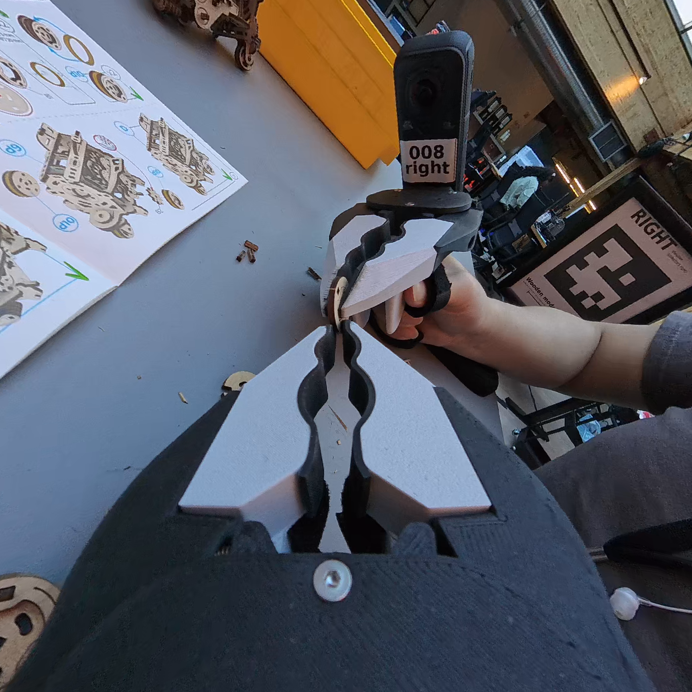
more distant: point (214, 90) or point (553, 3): Point (553, 3)
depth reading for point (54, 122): 15.5 cm
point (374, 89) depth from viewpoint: 40.3 cm
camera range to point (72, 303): 11.9 cm
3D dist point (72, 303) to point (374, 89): 43.2 cm
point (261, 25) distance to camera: 39.0 cm
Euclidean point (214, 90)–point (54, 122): 17.6 cm
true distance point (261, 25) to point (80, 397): 48.3 cm
